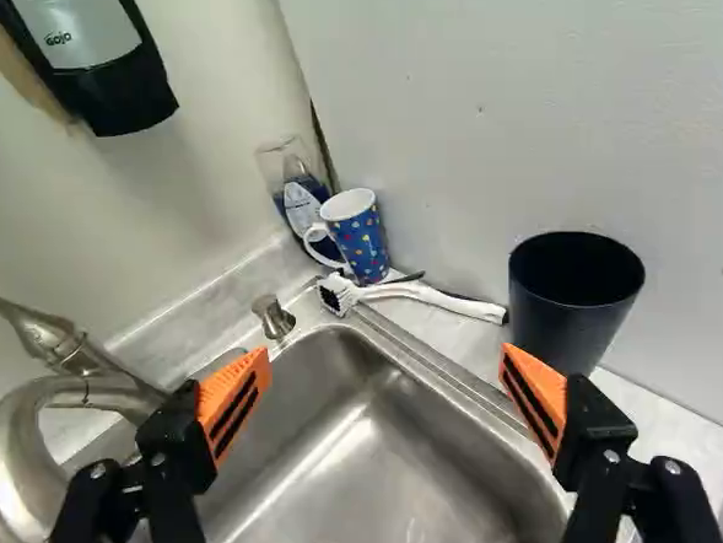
Distance of the sink at [397, 452] from the lens? Report lengths in inches.
Answer: Approx. 19.0 inches
What is the depth value of the spot at [476, 234]? Report lengths in inches.
Answer: Approx. 13.4 inches
whether the spot at [471, 105] is farther from the viewer than the spot at [63, 348]
Answer: No
Who's farther from the camera here, the spot at [347, 146] or the spot at [609, 456]?
Answer: The spot at [347, 146]
